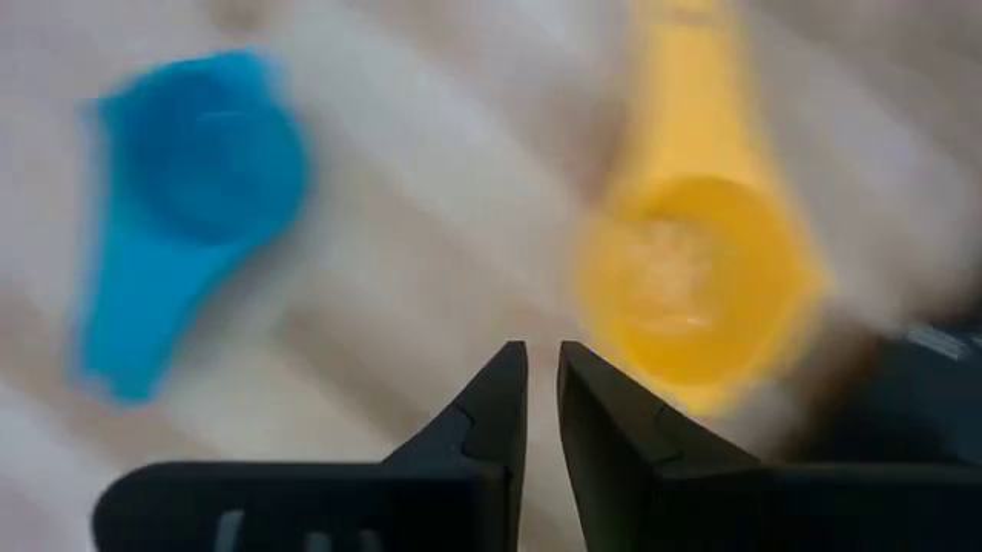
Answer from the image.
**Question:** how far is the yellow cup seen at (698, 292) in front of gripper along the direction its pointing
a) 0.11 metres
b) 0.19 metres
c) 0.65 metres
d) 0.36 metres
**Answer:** a)

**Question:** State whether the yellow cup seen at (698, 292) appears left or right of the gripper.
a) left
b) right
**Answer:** b)

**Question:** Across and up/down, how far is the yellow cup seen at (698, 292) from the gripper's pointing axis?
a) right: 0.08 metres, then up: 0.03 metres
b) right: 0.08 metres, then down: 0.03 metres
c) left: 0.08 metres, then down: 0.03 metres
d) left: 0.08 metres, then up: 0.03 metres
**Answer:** b)

